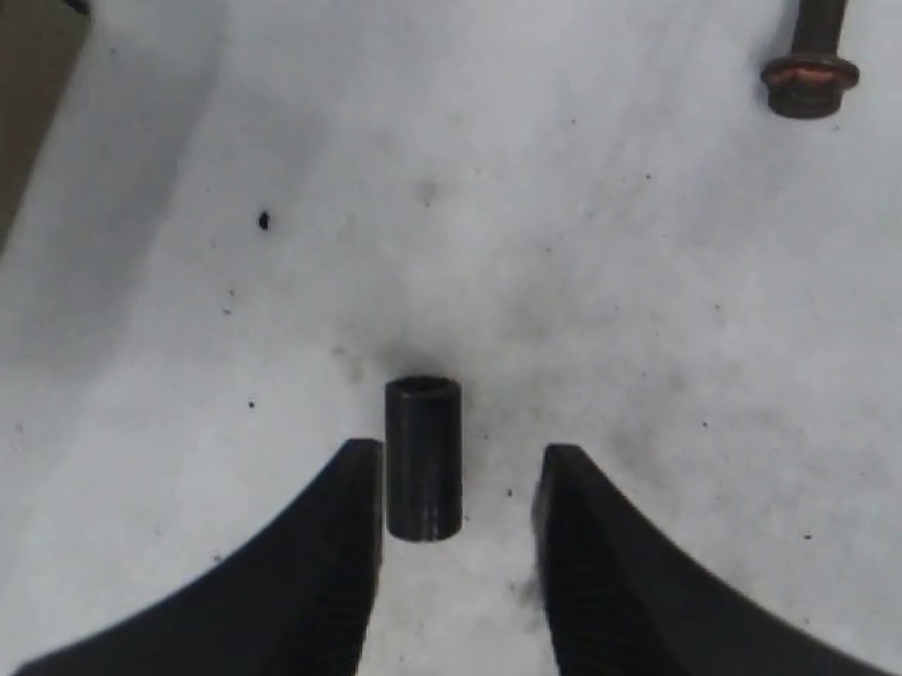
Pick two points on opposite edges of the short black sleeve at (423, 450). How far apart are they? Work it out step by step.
Physical size ~ 3.9 cm
Edges: (423, 375), (423, 541)
Size in pixels = 541 - 375 = 166 px
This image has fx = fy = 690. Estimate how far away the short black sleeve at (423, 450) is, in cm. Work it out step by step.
Distance = focal length * physical size / size in pixels = 690 * 3.9 / 166 = 16.2 cm
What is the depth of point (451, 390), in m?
0.165
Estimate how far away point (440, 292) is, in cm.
17.3
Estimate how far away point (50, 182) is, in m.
0.159
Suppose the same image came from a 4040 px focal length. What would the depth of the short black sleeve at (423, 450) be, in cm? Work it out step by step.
Distance = focal length * physical size / size in pixels = 4040 * 3.9 / 166 = 94.9 cm
